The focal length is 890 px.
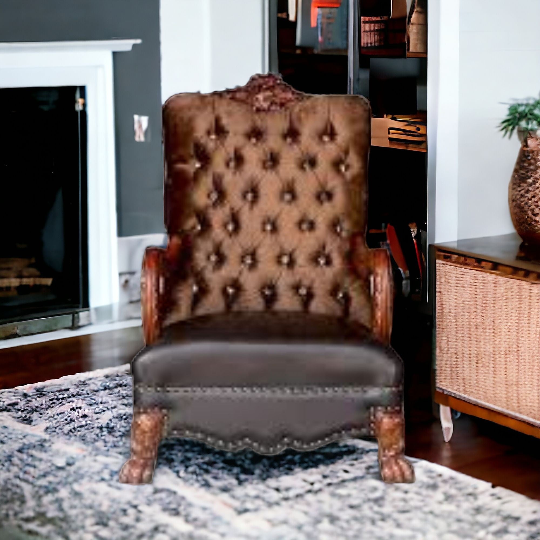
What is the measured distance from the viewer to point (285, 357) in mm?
2434

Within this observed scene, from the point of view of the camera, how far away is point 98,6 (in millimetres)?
4441

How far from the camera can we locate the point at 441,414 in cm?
295

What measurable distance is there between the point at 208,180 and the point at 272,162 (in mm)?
220

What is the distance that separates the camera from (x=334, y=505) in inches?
93.5

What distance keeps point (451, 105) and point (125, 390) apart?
1668 mm

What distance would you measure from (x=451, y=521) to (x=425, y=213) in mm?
1781

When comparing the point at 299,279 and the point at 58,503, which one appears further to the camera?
the point at 299,279

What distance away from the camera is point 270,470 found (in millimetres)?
2621

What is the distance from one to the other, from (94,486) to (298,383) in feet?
2.15

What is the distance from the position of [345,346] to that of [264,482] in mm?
465

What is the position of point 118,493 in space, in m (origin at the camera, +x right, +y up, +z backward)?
(-0.42, -0.62, -2.46)

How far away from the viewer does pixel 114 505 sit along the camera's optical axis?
2.39 m

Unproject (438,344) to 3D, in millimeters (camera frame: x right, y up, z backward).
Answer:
(562, -249, -2945)

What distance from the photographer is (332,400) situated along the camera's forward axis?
2.45 metres

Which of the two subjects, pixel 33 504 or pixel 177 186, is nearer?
pixel 33 504

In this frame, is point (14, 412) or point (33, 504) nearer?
point (33, 504)

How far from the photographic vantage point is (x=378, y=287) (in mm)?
2658

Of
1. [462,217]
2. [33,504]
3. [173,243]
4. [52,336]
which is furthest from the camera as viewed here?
[52,336]

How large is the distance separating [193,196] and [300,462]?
3.02 feet

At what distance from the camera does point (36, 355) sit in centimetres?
403

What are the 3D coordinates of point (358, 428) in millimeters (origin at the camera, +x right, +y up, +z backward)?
(248, -446, -2482)

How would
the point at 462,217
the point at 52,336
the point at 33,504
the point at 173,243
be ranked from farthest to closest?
the point at 52,336 > the point at 462,217 > the point at 173,243 > the point at 33,504
